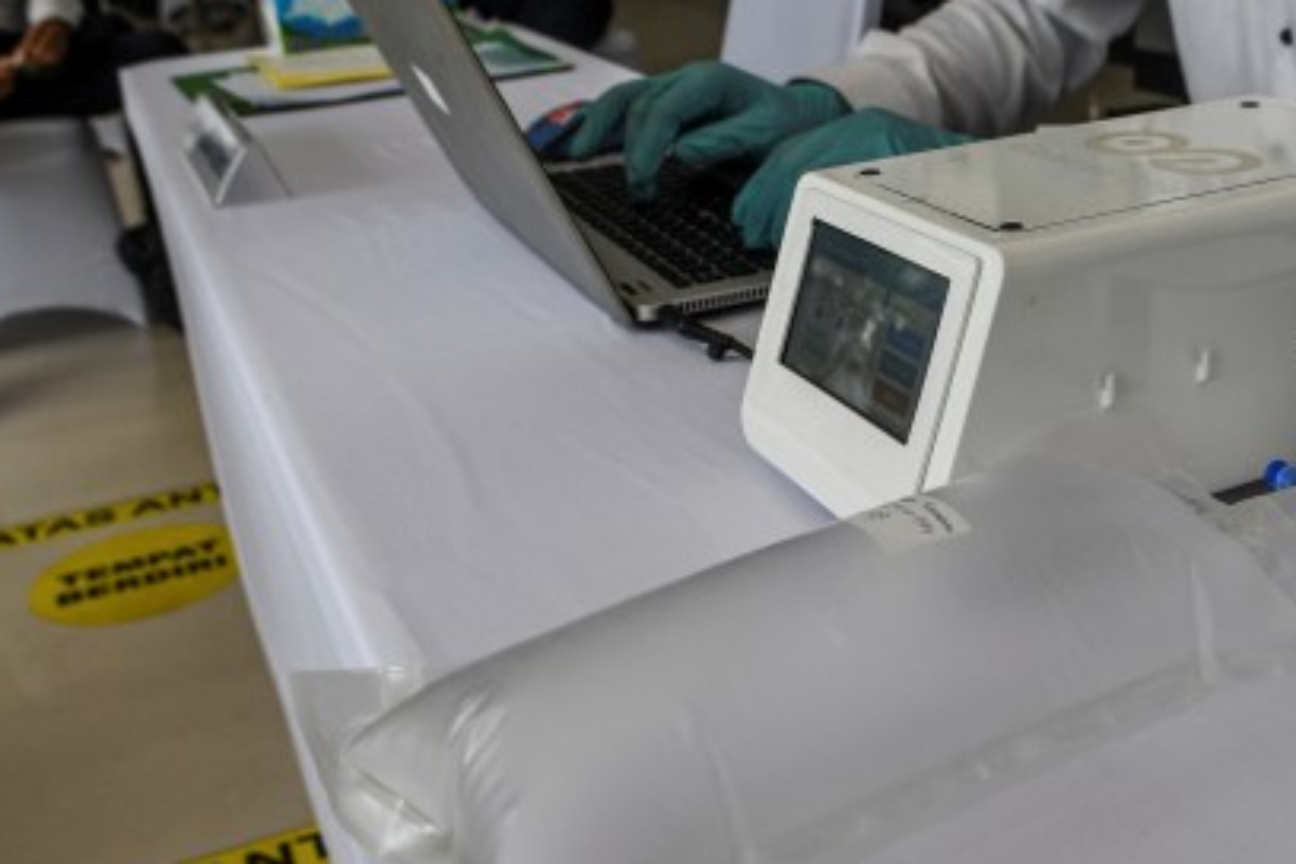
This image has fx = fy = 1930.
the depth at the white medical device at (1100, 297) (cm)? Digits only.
71.9

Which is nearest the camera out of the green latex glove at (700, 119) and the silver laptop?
silver laptop

